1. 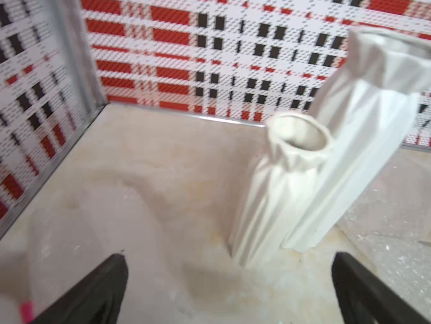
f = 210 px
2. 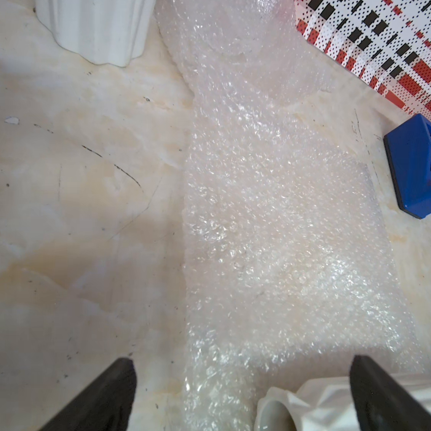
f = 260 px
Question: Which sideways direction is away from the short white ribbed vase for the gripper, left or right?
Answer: Right.

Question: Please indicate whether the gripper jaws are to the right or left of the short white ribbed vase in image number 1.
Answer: Left.

